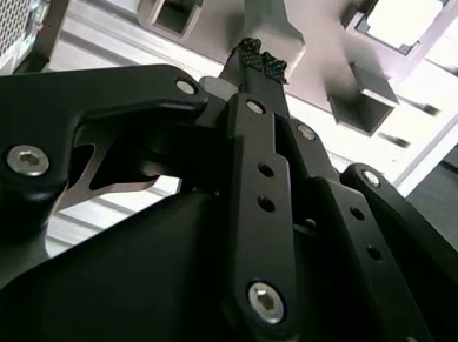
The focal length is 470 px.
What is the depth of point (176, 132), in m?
0.11
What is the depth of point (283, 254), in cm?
7.4
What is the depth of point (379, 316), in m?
0.07
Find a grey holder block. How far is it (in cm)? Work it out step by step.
Position in the image: (363, 113)
Endpoints: (345, 125), (381, 76)
Apparent span = sqrt((381 - 345)**2 + (125 - 76)**2) = 61 px
Real span ~ 5.0 cm
Distance from the camera = focal length * real span / apparent span = 470 * 5.0 / 61 = 38.5 cm
